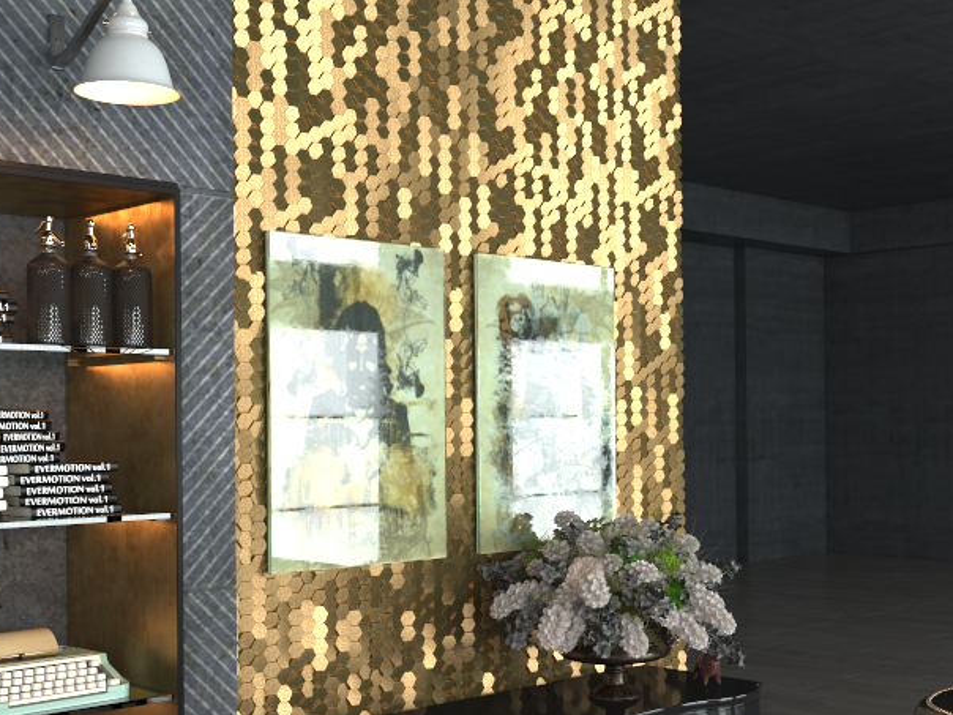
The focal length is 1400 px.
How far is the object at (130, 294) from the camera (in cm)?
382.7
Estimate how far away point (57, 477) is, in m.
3.751
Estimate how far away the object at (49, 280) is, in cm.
366.1
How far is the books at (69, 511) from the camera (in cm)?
376.5
